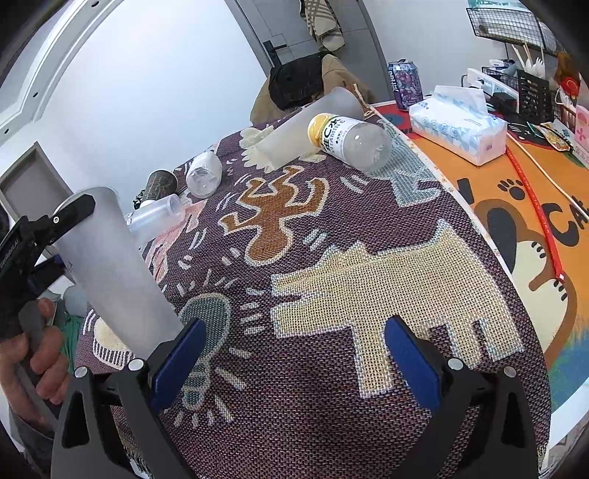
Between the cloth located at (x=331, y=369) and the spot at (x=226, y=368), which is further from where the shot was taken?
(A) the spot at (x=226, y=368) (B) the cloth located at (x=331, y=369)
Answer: (A) the spot at (x=226, y=368)
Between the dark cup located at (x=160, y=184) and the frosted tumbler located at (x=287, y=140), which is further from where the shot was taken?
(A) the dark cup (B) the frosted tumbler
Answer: (A) the dark cup
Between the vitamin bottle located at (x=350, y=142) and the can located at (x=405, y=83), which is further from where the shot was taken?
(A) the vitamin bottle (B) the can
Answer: (B) the can
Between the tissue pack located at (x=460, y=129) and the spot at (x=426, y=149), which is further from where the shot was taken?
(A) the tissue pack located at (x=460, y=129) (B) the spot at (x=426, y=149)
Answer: (B) the spot at (x=426, y=149)
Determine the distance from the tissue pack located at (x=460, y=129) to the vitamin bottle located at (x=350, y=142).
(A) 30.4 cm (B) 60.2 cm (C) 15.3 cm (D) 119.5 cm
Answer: (C) 15.3 cm
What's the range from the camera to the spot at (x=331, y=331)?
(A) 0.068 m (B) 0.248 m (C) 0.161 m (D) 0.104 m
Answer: (C) 0.161 m
